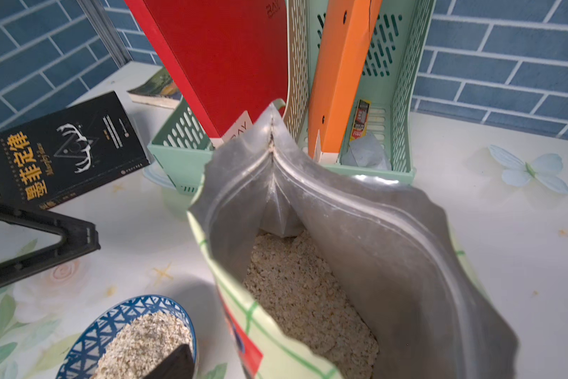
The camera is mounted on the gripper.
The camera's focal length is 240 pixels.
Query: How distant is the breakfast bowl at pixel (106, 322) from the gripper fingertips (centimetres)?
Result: 24.1
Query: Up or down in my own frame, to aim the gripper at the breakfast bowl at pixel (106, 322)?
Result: down
